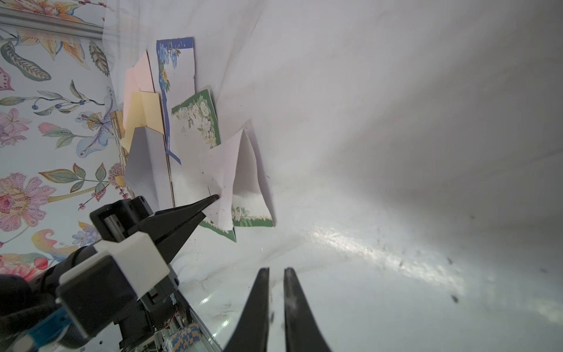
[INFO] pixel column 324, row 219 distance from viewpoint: 13.9cm
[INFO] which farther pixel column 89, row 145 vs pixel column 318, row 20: pixel column 89, row 145
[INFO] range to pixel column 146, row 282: 11.8cm
